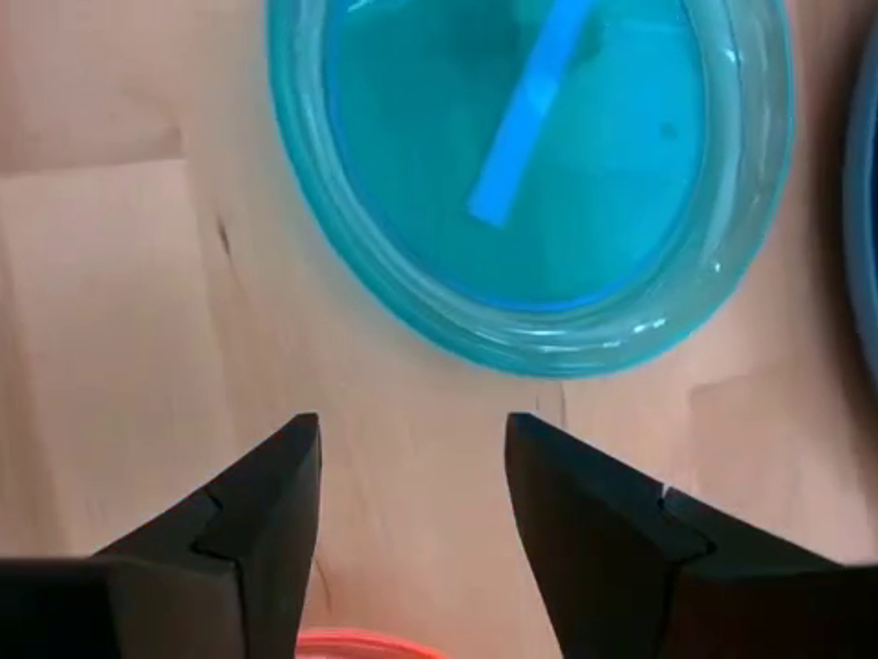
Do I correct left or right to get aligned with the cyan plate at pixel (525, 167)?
right
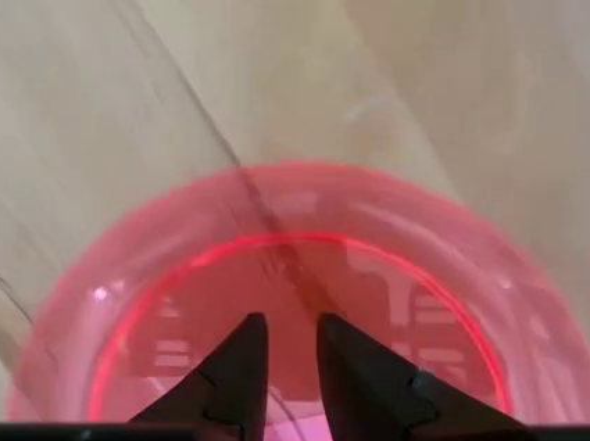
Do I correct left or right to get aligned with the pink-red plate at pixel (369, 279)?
right
